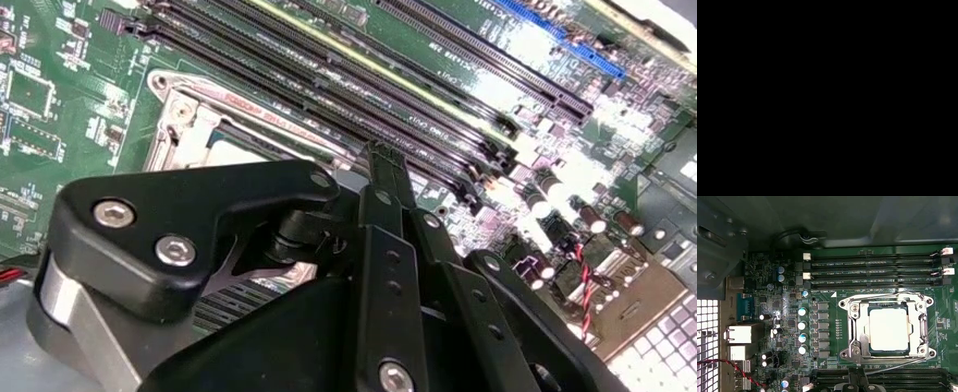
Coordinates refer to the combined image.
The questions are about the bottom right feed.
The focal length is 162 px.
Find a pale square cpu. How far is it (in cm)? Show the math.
Location: (888, 328)
Edges: (888, 308), (889, 350)
Size in pixels = √((889 − 888)² + (350 − 308)²) = 42 px
True size ≈ 4.5 cm
Depth = focal length × true size / size in pixels = 162 × 4.5 / 42 = 17.4 cm
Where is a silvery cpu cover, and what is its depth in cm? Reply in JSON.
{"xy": [860, 340], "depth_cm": 17.1}
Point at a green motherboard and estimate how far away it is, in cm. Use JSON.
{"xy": [831, 319], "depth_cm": 17.9}
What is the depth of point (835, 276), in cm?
17.8
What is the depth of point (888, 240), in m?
0.170
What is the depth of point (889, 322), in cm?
16.8
